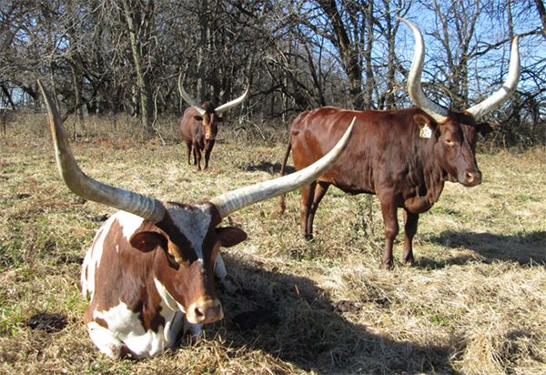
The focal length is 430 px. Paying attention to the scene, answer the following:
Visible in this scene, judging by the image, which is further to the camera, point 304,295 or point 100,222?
point 100,222

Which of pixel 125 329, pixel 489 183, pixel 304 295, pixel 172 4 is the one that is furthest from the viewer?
pixel 172 4

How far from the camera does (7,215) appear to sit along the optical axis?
502 centimetres

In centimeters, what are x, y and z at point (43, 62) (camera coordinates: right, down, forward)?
(-663, -361, 1254)

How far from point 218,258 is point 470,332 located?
75.8 inches

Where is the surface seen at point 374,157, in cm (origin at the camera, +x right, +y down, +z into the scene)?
(107, -32, 457)

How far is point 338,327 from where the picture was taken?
3229 mm

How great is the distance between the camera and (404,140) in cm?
446

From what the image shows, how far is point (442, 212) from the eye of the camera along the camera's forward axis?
6699 millimetres

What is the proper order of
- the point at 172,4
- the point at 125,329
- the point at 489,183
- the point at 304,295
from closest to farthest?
the point at 125,329, the point at 304,295, the point at 489,183, the point at 172,4

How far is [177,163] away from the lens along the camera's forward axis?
10.1 metres

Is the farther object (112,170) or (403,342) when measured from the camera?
(112,170)

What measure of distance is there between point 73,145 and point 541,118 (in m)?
14.6

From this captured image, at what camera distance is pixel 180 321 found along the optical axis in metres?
2.85

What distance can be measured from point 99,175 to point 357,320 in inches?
257

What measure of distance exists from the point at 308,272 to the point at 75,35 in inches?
476

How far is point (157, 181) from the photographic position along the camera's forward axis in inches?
312

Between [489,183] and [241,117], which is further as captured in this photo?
[241,117]

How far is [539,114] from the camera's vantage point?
13.6 meters

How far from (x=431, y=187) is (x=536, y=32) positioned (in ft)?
40.0

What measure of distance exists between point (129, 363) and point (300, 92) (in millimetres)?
13727

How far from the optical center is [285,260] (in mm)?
4469

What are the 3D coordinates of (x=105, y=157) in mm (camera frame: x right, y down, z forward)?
(-3980, -701, 10297)
